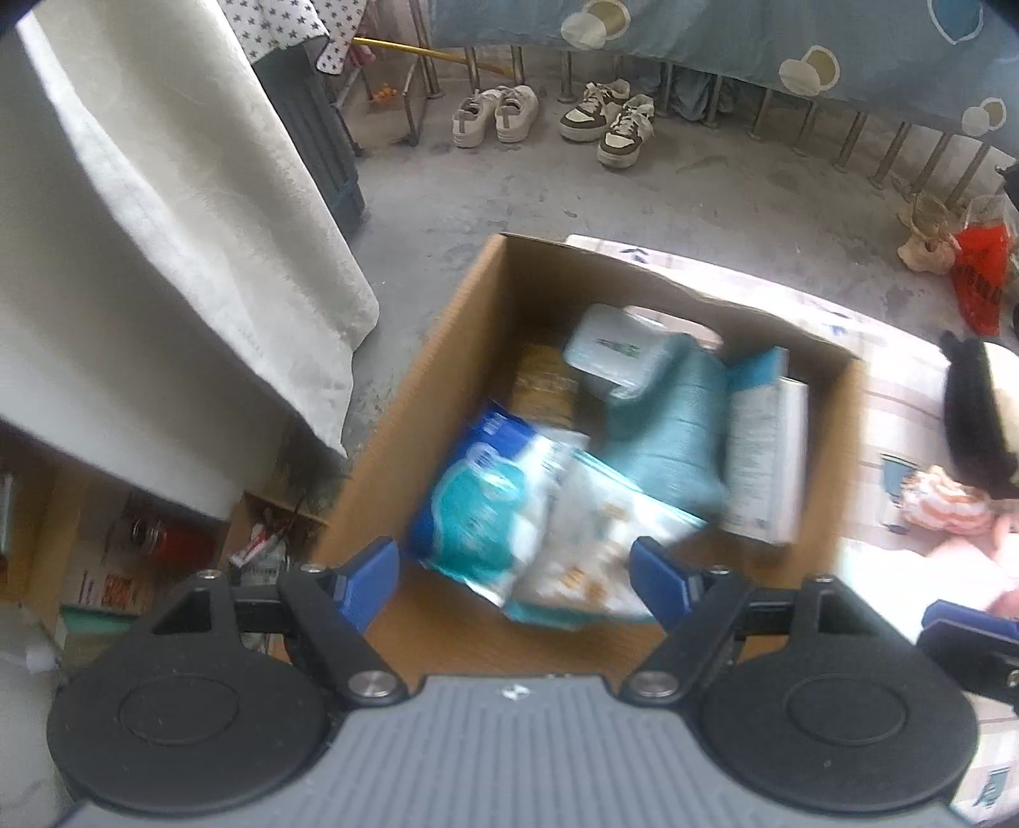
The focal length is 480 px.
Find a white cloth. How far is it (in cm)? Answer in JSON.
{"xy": [160, 255], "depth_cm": 39.5}
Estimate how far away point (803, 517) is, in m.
0.263
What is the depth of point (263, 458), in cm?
86.7
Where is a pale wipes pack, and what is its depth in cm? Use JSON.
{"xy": [612, 351], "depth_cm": 34.5}
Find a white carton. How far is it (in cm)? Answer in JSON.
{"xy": [765, 459], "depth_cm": 29.3}
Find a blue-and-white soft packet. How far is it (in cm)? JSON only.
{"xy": [478, 504], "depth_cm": 31.5}
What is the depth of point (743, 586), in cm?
9.0
